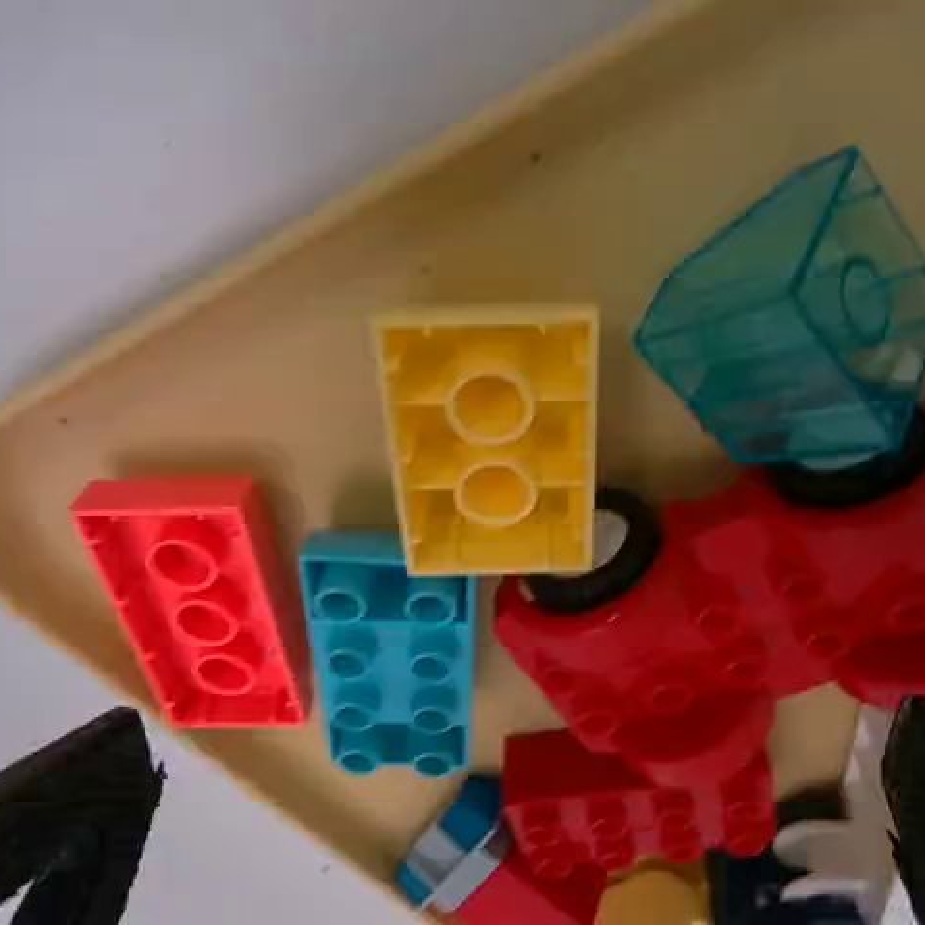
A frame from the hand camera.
### Along the viewing direction, how far away is the light blue block located at (394, 658)? Round it.
~15 centimetres

### In this picture, the light blue block located at (394, 658) is left of the gripper or right?
left

### up or down, tool frame, gripper line to the yellow block located at (567, 444), how far
Round it.
up 2 centimetres

### how far forward along the approach axis is the yellow block located at (567, 444) relative to the finger tips
Round it.
~4 centimetres

